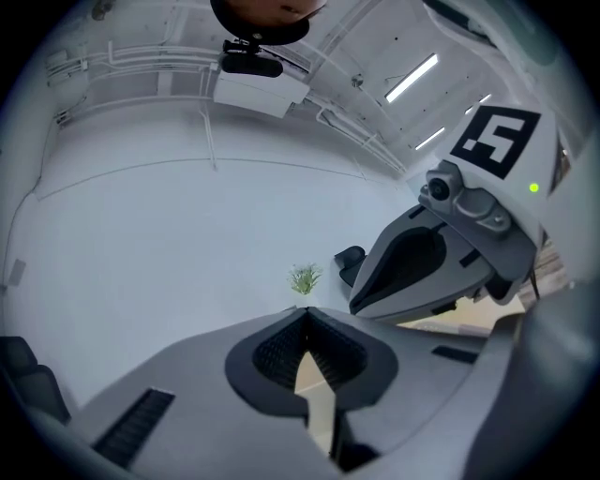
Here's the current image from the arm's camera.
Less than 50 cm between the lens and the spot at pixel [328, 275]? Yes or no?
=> no
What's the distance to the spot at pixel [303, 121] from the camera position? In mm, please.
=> 2273 mm
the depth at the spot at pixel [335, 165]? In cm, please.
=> 211.8 cm
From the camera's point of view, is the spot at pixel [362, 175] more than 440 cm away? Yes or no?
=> no
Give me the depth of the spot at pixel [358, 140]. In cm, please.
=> 230.3 cm
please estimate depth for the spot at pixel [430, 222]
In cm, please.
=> 9.0 cm
